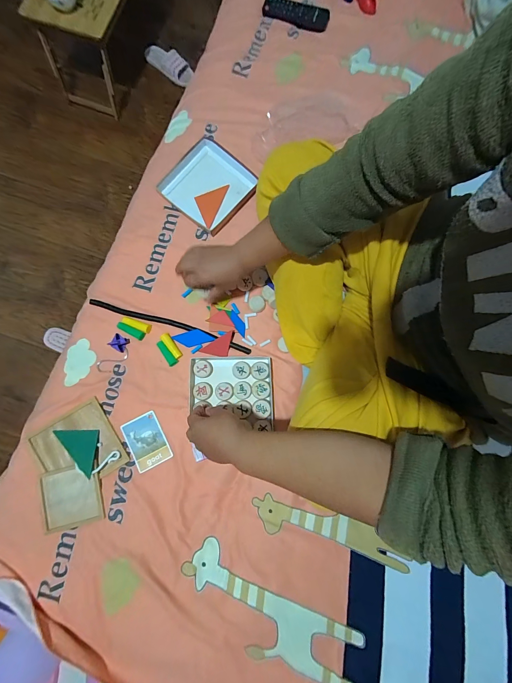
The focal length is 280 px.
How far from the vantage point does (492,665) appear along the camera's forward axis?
0.502 meters

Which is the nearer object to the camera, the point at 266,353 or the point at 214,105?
the point at 266,353

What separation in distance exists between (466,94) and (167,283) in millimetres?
533

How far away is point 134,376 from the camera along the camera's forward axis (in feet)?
1.852

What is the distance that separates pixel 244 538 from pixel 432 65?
1.181 meters

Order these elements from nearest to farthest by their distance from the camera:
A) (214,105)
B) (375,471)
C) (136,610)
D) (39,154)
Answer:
(375,471)
(136,610)
(214,105)
(39,154)

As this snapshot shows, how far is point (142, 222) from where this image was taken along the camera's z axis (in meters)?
0.636

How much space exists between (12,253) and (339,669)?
62.06 inches

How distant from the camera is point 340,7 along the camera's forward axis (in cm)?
72.0

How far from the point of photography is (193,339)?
579 mm

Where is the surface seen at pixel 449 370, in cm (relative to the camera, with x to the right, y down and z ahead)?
(28.5, 4.3, 40.5)

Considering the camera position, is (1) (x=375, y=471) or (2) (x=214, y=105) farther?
(2) (x=214, y=105)

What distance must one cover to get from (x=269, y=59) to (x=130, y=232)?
0.572 meters

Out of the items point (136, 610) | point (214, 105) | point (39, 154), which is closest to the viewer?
point (136, 610)

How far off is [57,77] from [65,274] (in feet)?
2.840

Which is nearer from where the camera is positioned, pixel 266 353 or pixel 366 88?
pixel 266 353

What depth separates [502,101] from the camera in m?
0.203

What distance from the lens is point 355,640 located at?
484mm

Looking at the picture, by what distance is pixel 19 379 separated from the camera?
102.8 cm

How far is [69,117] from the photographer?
1198mm

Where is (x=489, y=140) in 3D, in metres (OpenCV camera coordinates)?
(0.190, -0.164, 0.224)

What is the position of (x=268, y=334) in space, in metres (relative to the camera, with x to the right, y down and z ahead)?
(0.028, -0.014, 0.590)

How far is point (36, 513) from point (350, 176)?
756 mm
